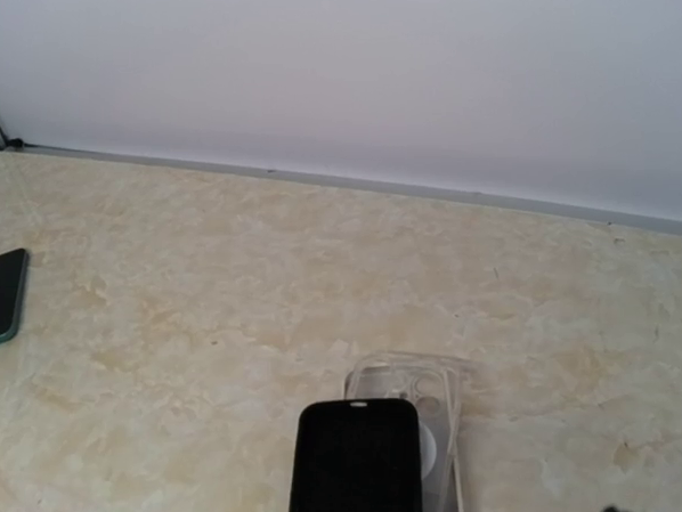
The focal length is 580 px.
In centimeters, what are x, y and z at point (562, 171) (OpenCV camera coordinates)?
(21.6, -8.2, 54.4)

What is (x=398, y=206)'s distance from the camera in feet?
1.88

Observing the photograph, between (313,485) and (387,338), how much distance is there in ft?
0.48

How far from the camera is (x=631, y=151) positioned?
501mm

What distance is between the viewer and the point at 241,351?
0.46 metres

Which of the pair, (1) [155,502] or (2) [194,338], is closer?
(1) [155,502]

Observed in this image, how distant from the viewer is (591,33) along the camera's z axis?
0.45 meters

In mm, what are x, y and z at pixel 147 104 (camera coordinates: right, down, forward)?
(-243, -191, 698)

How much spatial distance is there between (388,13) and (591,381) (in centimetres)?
35.8

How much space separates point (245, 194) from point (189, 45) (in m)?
0.18

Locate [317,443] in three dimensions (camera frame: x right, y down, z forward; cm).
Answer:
(-1.4, 11.6, 35.3)

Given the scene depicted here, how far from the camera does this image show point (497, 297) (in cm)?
46.5

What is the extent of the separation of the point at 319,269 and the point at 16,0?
0.55 m

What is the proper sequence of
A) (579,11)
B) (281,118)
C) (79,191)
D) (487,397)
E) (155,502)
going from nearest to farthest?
(155,502)
(487,397)
(579,11)
(281,118)
(79,191)

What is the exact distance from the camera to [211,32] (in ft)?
1.95

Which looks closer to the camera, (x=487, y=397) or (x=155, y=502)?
(x=155, y=502)

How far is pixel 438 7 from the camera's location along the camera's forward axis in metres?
0.49

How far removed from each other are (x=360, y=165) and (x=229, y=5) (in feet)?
0.72

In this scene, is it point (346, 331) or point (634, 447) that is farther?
point (346, 331)

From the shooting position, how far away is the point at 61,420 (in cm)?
42.6

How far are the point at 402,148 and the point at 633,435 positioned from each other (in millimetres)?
363

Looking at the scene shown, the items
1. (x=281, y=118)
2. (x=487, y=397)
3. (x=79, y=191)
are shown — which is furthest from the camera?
(x=79, y=191)

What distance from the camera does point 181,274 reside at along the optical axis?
0.54 m
